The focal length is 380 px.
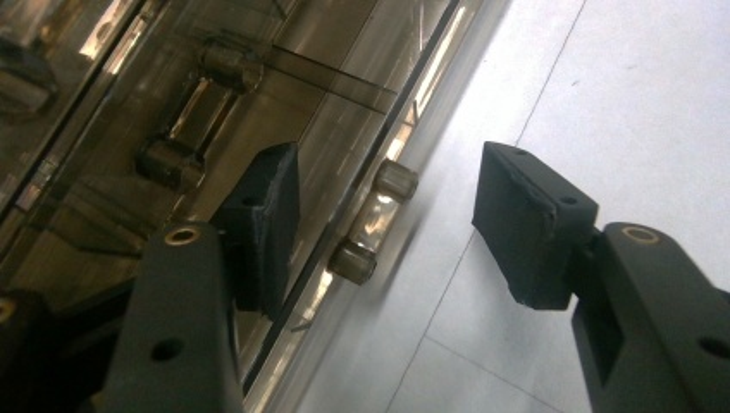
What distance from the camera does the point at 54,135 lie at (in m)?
0.060

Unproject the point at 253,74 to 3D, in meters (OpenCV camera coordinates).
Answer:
(-0.024, -0.029, 0.081)

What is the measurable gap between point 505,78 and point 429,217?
54mm

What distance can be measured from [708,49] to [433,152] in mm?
90

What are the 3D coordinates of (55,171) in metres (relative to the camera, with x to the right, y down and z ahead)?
(-0.052, -0.006, 0.062)

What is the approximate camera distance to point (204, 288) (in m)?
0.059

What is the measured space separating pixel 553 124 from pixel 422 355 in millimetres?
83

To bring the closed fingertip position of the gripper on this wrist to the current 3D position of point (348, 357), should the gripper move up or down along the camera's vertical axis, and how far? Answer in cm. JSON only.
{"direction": "down", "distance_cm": 5.1}

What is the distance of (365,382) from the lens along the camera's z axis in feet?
0.366

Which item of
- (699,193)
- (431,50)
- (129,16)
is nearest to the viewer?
(129,16)

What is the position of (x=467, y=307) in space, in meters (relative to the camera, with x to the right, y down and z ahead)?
(0.031, 0.030, 0.112)

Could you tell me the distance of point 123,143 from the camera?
7.1 cm

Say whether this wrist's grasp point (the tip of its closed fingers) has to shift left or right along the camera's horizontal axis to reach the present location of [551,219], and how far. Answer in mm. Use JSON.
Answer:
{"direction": "right", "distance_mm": 33}

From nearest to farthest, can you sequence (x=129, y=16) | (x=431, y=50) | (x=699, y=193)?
1. (x=129, y=16)
2. (x=699, y=193)
3. (x=431, y=50)

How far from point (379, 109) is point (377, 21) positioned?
0.117 ft

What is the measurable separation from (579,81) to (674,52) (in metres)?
0.029

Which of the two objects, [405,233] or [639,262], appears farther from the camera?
[405,233]

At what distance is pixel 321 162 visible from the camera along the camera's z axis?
0.424ft

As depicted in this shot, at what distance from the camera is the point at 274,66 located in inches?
5.52

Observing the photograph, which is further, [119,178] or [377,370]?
[377,370]

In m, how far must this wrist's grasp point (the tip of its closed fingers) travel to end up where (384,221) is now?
0.013

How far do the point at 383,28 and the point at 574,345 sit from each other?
0.399 feet

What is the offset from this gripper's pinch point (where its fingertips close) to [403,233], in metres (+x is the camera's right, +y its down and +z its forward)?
(0.008, 0.013, 0.012)

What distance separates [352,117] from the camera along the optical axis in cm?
13.1

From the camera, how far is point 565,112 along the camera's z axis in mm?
120

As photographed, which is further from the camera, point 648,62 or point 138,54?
point 648,62

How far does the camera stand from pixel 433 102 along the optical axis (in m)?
0.128
